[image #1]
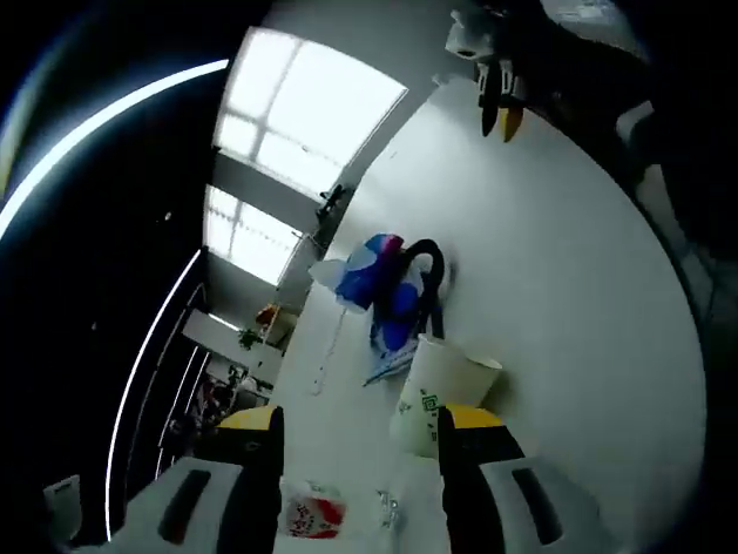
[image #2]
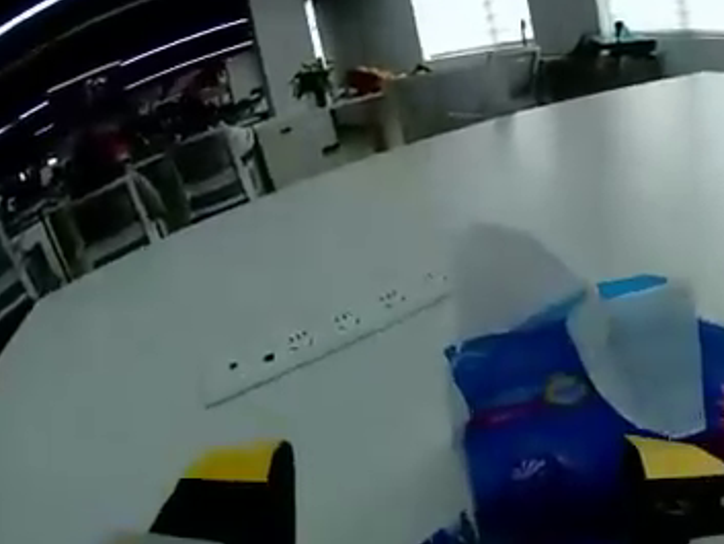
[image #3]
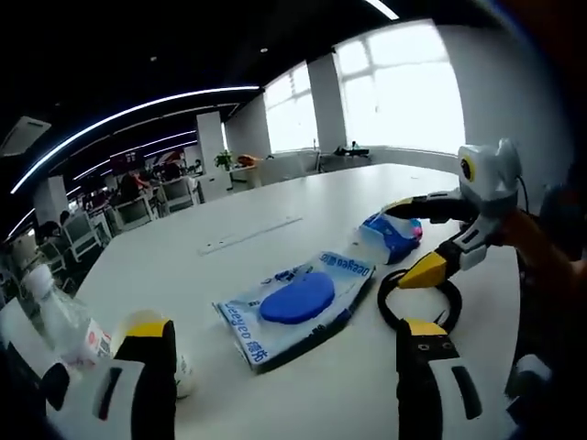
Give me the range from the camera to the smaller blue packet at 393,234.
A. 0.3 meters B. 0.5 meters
A
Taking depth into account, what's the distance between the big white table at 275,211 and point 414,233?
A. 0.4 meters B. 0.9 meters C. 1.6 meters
A
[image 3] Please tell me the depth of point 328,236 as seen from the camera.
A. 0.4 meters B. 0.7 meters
A
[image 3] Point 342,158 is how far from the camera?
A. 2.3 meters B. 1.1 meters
A
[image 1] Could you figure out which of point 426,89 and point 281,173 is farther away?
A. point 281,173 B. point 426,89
A
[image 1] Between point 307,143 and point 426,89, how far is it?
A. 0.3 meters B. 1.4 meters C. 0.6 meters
B
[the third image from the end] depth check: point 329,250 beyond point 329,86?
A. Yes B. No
B
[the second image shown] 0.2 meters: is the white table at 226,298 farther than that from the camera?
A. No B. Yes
B
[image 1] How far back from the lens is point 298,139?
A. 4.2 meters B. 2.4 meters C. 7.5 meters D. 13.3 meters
B
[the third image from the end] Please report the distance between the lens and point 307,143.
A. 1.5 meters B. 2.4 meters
B
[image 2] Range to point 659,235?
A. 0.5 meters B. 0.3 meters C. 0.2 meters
B
